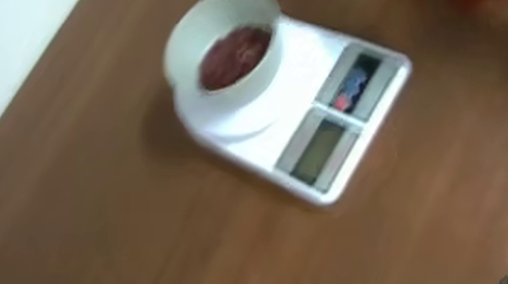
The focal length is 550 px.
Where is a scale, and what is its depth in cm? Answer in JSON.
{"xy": [296, 135], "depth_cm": 50.6}
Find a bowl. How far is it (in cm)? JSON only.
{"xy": [241, 7], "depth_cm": 54.8}
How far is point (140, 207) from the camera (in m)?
0.581
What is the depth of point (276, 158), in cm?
50.4
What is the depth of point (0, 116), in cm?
77.2
